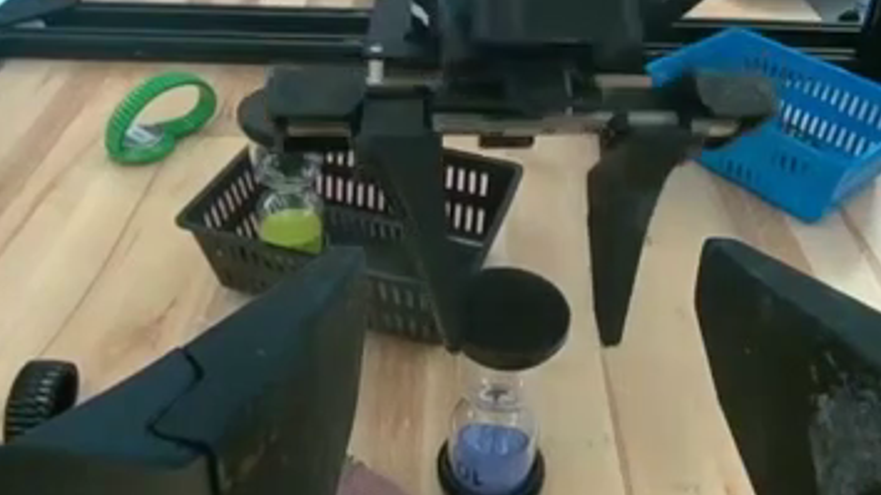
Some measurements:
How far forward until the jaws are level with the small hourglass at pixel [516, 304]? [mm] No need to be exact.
163mm
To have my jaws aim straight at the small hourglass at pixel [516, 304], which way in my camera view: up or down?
down
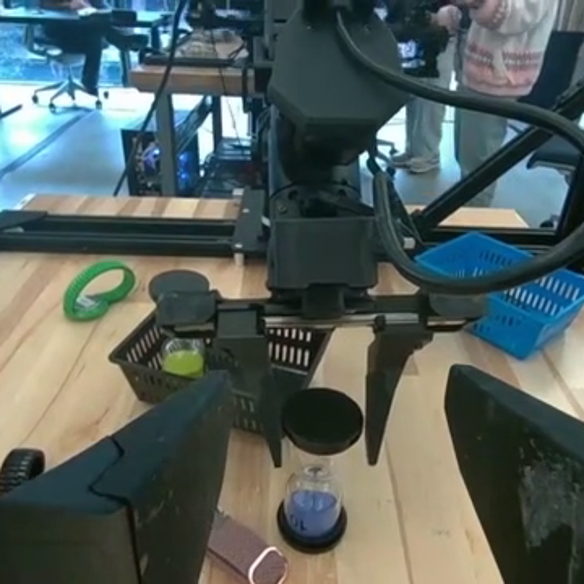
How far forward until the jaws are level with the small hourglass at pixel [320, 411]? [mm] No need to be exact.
160mm
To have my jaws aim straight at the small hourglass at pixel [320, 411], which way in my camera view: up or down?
down
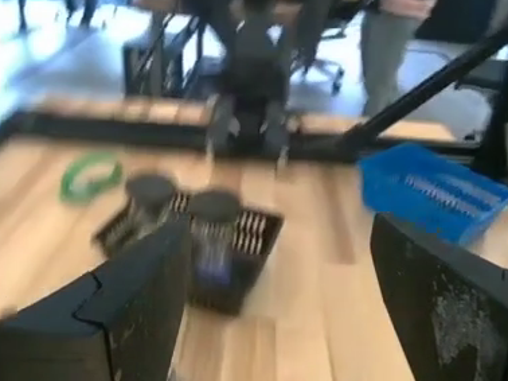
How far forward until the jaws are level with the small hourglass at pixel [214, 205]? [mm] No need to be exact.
236mm
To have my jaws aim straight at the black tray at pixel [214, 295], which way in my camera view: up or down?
down
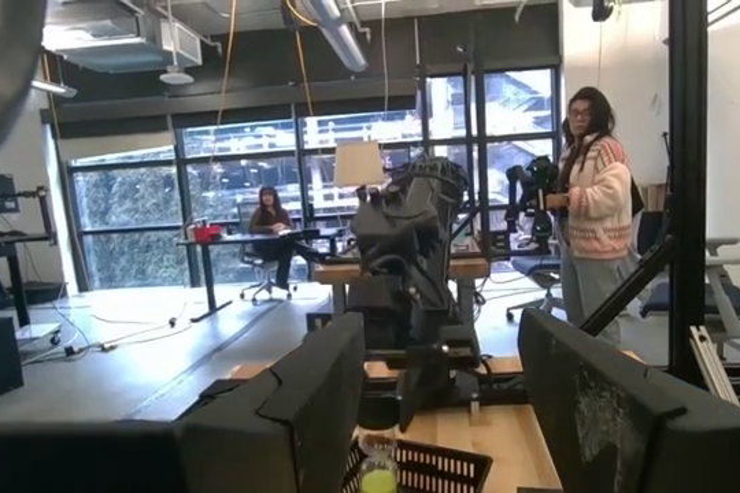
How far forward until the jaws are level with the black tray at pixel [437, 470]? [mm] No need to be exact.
260mm
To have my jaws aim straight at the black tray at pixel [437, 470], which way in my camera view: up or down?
down
